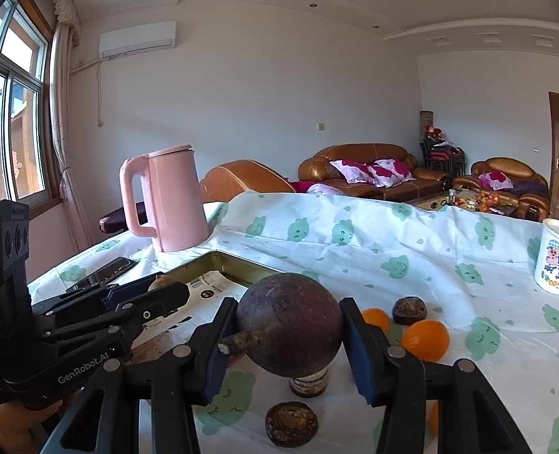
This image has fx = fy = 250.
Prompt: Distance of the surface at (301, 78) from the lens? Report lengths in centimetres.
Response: It's about 264.3 centimetres away.

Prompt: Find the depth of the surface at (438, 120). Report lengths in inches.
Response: 140.4 inches.

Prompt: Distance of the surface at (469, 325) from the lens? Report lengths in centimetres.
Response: Roughly 19.3 centimetres.

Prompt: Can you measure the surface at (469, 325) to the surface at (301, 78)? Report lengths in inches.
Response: Close to 123.0 inches.

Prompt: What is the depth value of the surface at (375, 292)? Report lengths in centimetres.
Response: Depth: 29.3 centimetres.

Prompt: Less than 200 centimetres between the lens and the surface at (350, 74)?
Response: Nope.

